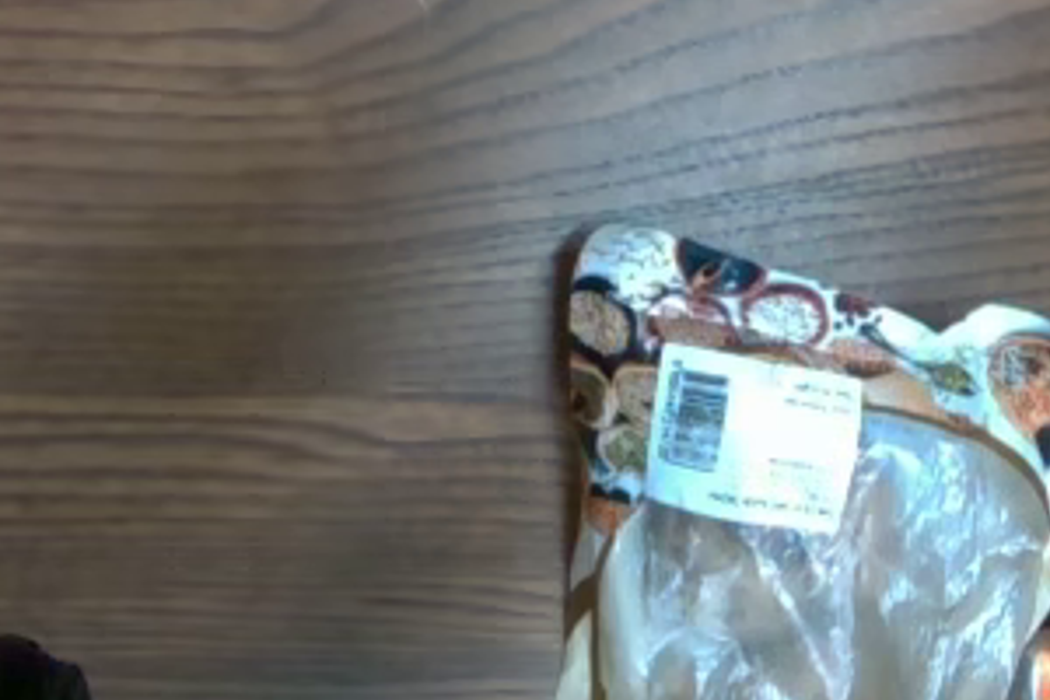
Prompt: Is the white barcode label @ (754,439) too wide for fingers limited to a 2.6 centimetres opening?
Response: yes

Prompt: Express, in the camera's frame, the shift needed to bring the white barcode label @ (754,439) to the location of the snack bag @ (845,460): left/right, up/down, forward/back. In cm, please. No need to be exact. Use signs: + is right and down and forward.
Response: (+2, +1, +0)

